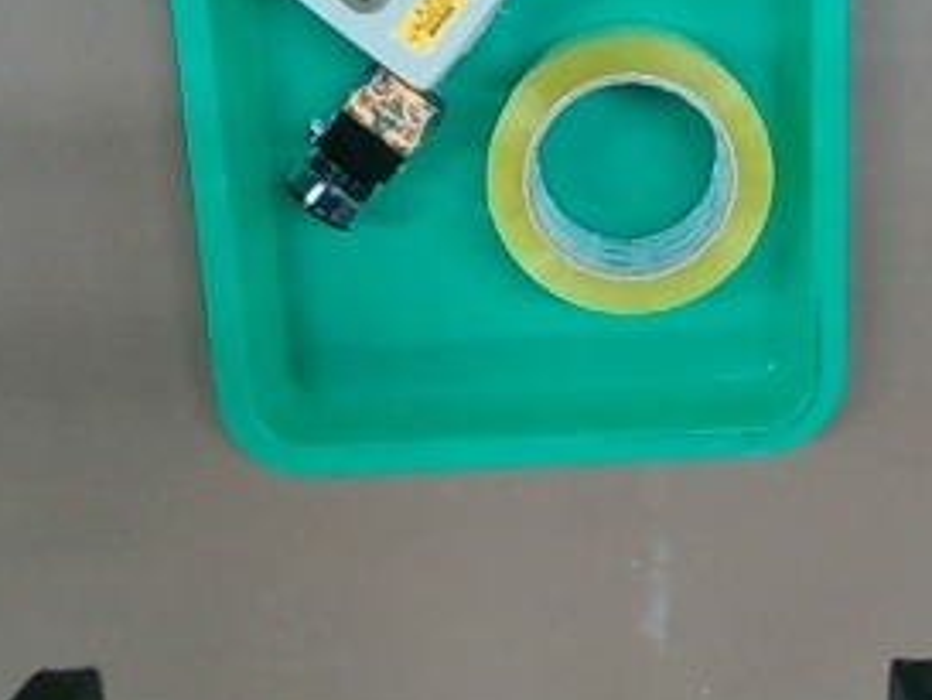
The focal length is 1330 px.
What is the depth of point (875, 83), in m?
0.558
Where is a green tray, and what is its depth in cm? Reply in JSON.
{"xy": [203, 39], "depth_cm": 51.7}
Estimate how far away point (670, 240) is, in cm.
55.4
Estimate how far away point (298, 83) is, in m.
0.549
